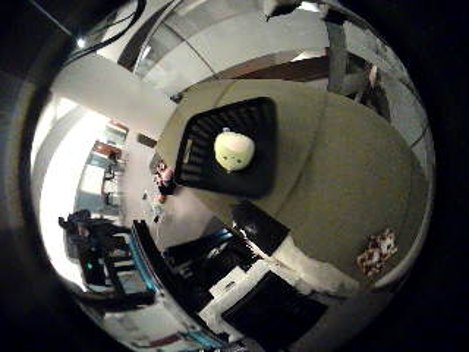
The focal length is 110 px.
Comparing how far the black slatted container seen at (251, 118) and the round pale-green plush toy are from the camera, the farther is the black slatted container.
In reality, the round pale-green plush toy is 125 millimetres wide.
